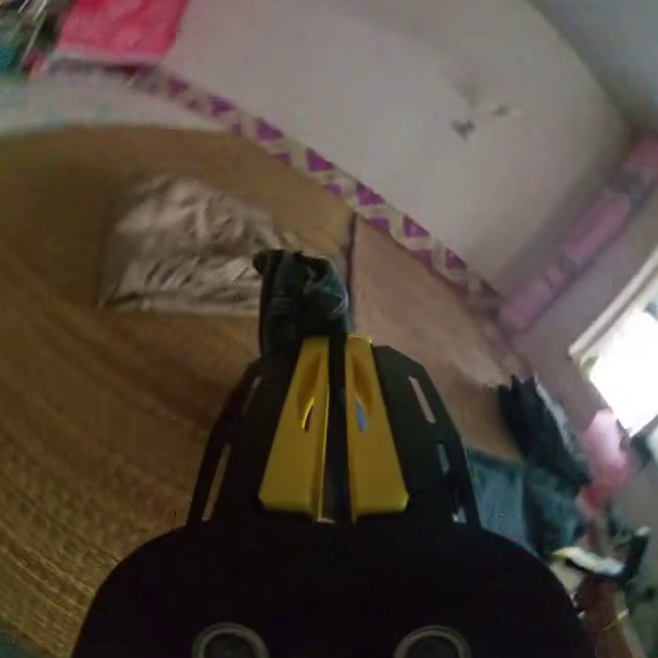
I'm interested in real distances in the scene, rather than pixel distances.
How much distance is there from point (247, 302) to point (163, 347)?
0.164m

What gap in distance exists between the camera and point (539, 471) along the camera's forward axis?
66.0 cm

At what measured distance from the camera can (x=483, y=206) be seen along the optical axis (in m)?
1.648

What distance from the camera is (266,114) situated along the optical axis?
1474 millimetres

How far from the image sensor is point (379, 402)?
0.087 m

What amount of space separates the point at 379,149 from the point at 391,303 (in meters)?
1.202

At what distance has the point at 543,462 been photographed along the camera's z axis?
0.675m

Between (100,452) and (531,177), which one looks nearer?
(100,452)

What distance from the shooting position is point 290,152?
159.1cm

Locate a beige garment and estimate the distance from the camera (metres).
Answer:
(176, 258), 0.365 metres

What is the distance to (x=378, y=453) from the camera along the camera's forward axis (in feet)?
0.236

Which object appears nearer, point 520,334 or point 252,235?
point 252,235

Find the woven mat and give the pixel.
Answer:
[4,404]

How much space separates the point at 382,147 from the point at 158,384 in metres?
1.791

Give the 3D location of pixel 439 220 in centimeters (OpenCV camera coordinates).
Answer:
(73.0, -72.5, 175.5)

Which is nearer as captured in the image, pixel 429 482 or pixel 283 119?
pixel 429 482

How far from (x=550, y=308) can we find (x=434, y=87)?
5.309ft

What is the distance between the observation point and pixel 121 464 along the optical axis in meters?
0.214

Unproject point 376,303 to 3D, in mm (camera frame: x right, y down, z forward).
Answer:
(142, -76, 847)
